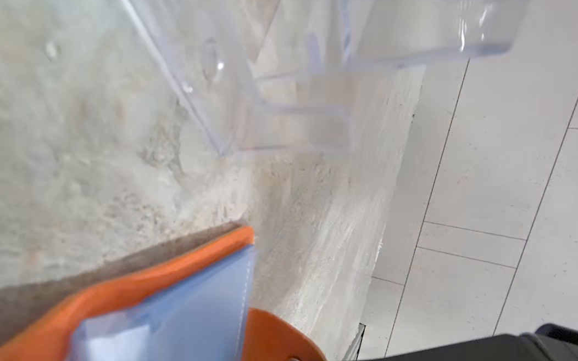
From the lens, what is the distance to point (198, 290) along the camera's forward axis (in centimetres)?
8.7

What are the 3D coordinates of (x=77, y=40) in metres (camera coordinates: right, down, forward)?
(-0.031, -0.019, 0.051)

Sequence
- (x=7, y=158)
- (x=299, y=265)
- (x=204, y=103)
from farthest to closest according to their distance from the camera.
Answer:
(x=299, y=265) → (x=204, y=103) → (x=7, y=158)

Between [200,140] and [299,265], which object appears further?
[299,265]

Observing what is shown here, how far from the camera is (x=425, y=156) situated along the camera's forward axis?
66.2cm

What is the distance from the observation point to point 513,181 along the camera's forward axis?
63.9cm

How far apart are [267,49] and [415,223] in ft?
1.956

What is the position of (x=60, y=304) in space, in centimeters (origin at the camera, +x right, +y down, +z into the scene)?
(-3.7, 1.8, 5.1)

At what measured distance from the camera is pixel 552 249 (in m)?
0.623

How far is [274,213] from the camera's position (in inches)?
5.62

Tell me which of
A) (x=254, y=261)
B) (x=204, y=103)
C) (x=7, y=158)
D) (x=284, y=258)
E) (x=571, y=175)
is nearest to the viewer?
(x=7, y=158)

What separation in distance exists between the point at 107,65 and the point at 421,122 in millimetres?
645

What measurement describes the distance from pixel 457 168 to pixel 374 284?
204 millimetres

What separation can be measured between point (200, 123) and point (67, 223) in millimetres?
40

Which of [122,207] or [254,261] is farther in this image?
[254,261]

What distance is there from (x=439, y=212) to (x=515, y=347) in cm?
54.7

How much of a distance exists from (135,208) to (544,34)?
68.9cm

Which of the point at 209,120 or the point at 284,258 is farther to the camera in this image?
the point at 284,258

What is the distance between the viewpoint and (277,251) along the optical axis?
15.5 centimetres

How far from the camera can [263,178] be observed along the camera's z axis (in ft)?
0.415

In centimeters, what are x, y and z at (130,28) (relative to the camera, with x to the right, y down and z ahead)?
(-2.7, -2.3, 6.1)

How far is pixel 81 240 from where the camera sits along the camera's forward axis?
54 mm

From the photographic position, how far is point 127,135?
63mm
